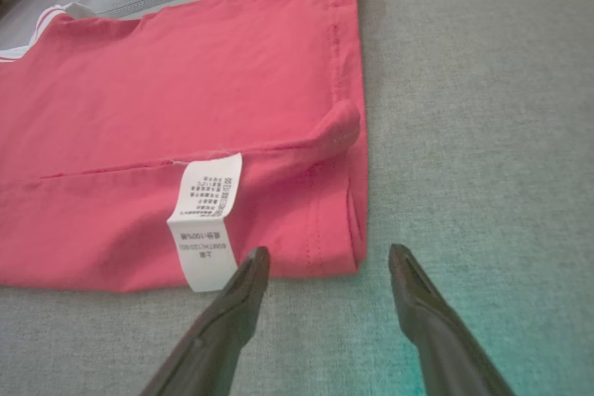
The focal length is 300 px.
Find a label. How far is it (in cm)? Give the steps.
Location: (210, 176)
Opposite edges: (199, 291), (205, 160)
Size in the image = √((205 − 199)² + (291 − 160)²) = 131 px
True size ≈ 5.7 cm
Depth = focal length × true size ÷ size in the image = 300 × 5.7 ÷ 131 = 13.1 cm
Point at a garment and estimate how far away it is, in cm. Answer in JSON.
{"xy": [82, 115], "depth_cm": 19.7}
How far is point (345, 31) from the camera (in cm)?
16.5
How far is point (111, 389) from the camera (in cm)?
12.4
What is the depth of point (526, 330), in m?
0.104
